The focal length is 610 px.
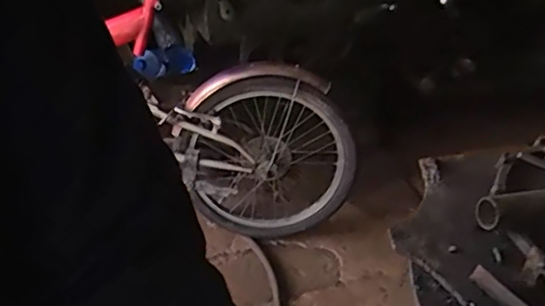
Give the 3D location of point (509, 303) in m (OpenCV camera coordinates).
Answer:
(0.207, 0.134, 0.545)

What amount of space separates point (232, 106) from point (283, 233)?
412mm

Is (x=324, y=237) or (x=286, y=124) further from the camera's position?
(x=324, y=237)

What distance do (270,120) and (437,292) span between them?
104.8 cm

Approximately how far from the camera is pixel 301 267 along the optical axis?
1723 millimetres

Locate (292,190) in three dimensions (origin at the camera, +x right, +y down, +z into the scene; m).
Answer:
(0.052, 0.106, 1.684)

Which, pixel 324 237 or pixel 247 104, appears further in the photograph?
pixel 324 237

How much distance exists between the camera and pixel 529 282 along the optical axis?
0.575 m

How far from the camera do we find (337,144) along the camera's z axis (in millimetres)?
1605

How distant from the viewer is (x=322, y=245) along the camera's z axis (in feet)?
5.764

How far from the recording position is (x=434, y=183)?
0.675 meters

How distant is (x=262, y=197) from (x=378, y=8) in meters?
0.612

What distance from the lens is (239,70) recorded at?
4.895 feet

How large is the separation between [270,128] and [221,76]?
7.67 inches

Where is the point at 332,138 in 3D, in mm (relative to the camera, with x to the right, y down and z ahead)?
(149, -34, 1590)

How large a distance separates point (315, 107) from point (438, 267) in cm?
99.1

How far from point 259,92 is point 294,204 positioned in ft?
1.158

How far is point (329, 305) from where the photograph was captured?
1.635 meters

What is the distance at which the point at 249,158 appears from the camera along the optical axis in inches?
63.13

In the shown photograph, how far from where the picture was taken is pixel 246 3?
1581mm
